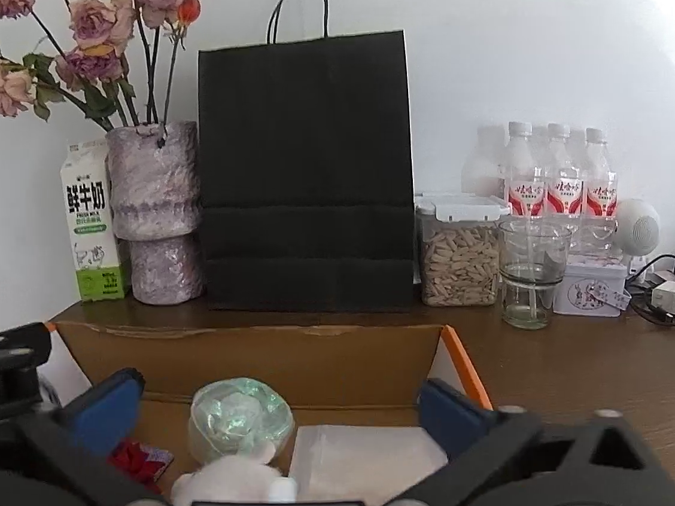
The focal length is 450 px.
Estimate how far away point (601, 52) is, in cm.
45.7
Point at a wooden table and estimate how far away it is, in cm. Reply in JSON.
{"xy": [608, 383], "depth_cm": 31.4}
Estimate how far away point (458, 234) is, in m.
0.485
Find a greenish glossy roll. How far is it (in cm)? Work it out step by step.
Pixel: (240, 418)
Endpoints: (188, 422), (293, 416)
Size in the image = √((293 − 188)² + (422 − 416)²) = 105 px
Real size ≈ 6.4 cm
Depth = focal length × real size ÷ size in the image = 450 × 6.4 ÷ 105 = 27.4 cm
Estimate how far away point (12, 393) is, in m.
0.136
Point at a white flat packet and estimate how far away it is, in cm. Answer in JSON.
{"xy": [362, 454], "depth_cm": 22.6}
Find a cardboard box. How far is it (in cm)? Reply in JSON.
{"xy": [255, 365], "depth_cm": 33.7}
